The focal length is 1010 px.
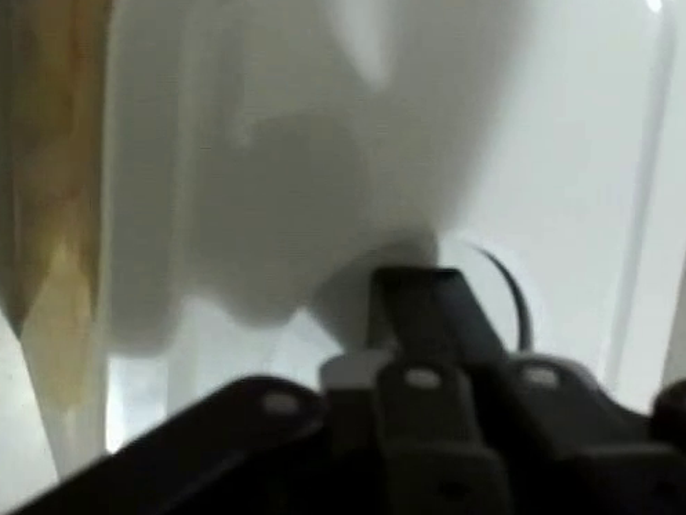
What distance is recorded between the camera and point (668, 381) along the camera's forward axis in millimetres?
437

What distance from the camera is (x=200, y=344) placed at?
16.5cm

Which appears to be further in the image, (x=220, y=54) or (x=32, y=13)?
(x=32, y=13)

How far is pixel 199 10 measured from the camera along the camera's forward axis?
0.145 metres

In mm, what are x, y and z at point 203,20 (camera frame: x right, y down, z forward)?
(-20, -35, 146)

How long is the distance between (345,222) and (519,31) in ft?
0.137

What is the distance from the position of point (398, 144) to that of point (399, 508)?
8.1 centimetres

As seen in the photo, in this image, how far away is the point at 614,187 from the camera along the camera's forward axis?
0.183 metres

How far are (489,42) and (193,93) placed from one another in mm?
49

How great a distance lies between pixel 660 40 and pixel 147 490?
12.0 centimetres

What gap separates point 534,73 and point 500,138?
0.012 meters

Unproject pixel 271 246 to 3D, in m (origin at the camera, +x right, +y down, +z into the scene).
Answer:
(-0.012, -0.002, 0.164)

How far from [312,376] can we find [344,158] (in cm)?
3.9

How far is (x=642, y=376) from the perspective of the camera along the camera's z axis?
199mm

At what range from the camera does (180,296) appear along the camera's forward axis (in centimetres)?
16.1

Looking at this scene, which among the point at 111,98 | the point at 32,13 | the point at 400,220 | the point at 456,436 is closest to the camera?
the point at 456,436

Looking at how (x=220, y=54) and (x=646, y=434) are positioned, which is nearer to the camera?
(x=646, y=434)

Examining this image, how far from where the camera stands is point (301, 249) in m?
0.166

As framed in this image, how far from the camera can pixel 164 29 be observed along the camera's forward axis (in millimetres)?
144

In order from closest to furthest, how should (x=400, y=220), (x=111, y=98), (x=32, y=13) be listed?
1. (x=111, y=98)
2. (x=400, y=220)
3. (x=32, y=13)

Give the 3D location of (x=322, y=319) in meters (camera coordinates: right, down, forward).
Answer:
(-0.004, 0.010, 0.172)

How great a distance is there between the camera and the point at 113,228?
0.152 meters

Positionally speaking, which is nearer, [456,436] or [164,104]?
[456,436]
